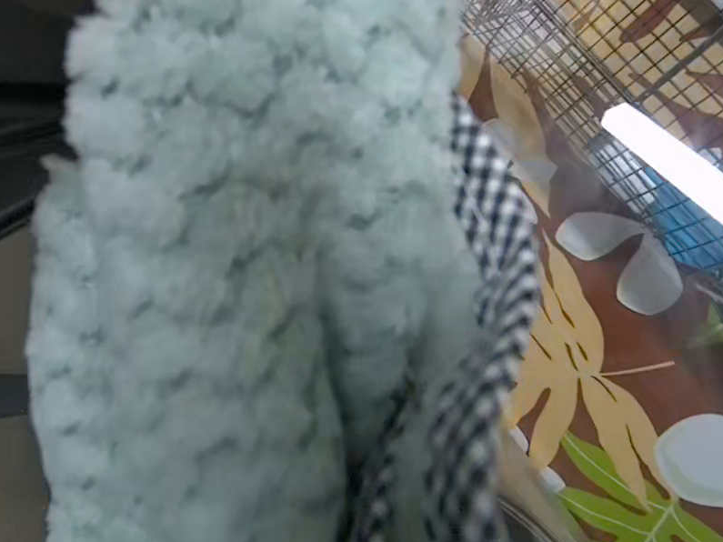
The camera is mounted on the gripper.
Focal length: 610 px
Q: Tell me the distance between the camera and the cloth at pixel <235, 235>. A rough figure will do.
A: about 7 cm
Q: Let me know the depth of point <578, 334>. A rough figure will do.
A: about 64 cm
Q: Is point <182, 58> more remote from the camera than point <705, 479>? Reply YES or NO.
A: NO
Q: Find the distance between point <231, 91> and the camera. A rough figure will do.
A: about 6 cm
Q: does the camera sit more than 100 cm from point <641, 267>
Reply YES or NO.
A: NO
